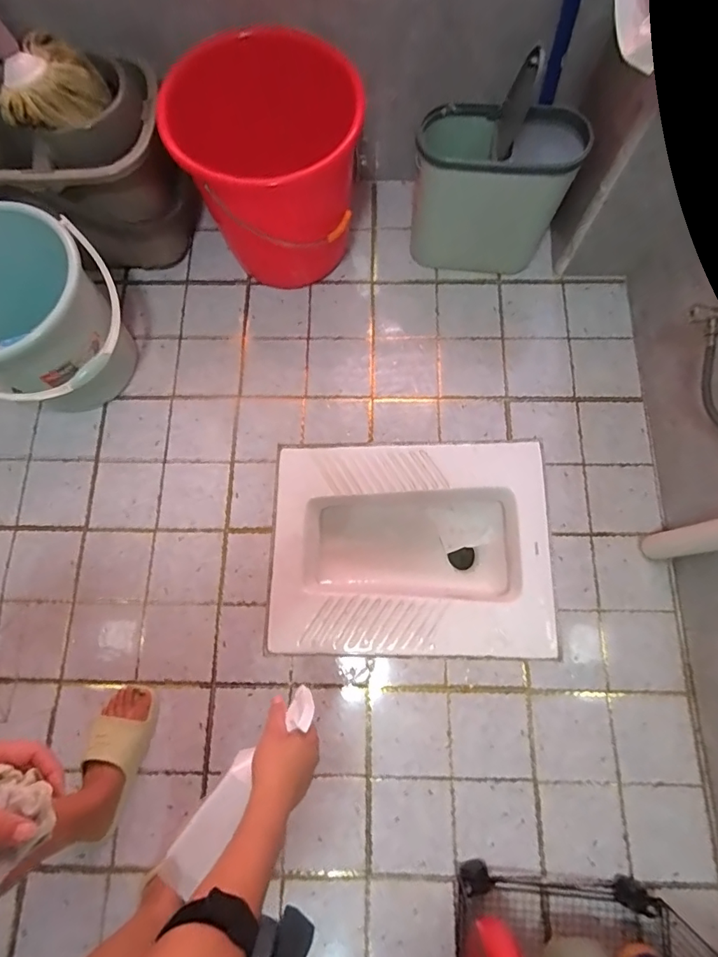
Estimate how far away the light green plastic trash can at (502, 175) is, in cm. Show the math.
Endpoints: (540, 45), (423, 267)
Physical size ≈ 51.8 cm
Apparent size = √((540 − 423)² + (267 − 45)²) = 251 px
Focal length ≈ 470 px
Distance = focal length × physical size ÷ apparent size = 470 × 51.8 ÷ 251 = 97.0 cm
